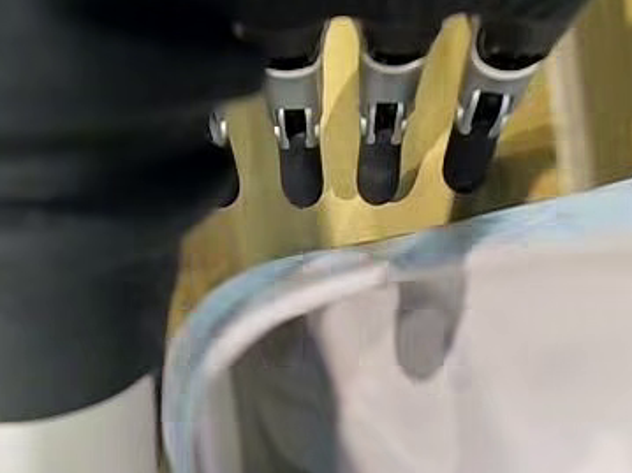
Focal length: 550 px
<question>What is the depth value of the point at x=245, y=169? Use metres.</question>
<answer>Estimated at 0.249 metres.</answer>
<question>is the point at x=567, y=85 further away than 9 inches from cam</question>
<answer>No</answer>
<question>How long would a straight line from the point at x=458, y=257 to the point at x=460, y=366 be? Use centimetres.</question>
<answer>My estimate is 4.6 centimetres.</answer>
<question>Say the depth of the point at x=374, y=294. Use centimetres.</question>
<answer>Maybe 14.5 centimetres.</answer>
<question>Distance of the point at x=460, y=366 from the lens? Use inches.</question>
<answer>It's about 5.9 inches away.</answer>
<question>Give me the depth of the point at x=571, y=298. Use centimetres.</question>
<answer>Roughly 13.3 centimetres from the viewpoint.</answer>
